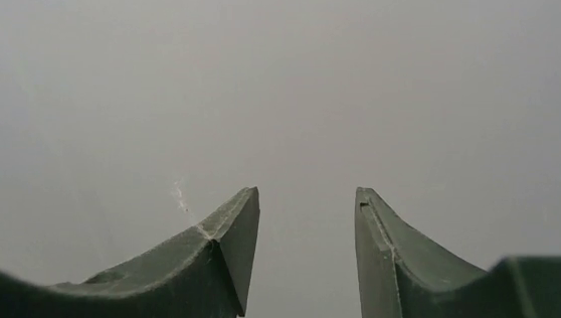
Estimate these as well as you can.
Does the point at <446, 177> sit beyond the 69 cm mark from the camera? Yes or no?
no
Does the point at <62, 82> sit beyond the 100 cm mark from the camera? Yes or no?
no
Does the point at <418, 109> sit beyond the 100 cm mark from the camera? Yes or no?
no
